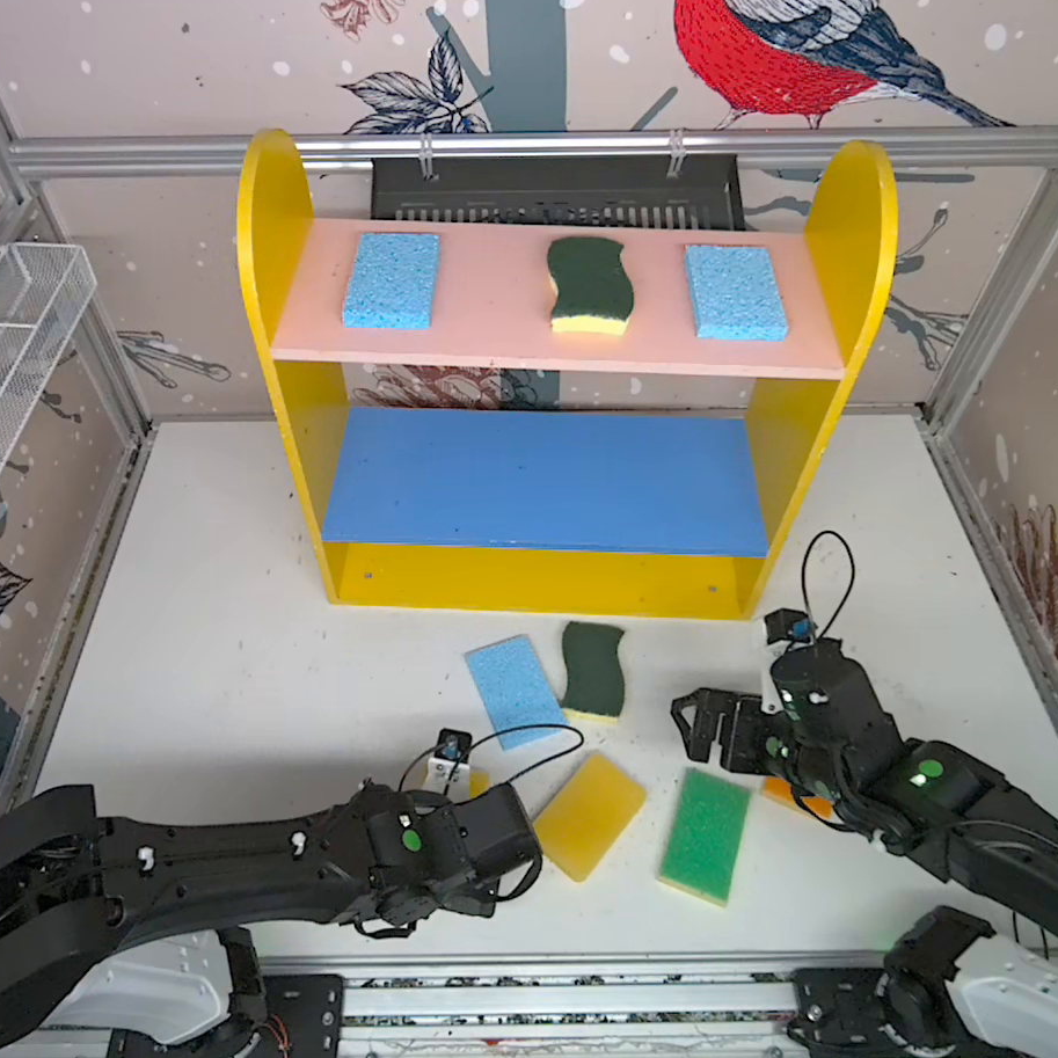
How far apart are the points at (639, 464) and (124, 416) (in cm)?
75.9
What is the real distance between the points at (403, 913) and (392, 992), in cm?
25.0
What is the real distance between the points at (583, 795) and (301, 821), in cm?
40.0
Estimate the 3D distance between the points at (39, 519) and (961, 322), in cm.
123.8
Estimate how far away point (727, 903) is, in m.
0.811
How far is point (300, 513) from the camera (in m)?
0.901
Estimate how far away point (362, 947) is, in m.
0.791
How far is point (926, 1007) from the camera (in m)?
0.650
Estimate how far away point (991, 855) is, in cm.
53.8
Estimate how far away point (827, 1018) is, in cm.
74.2
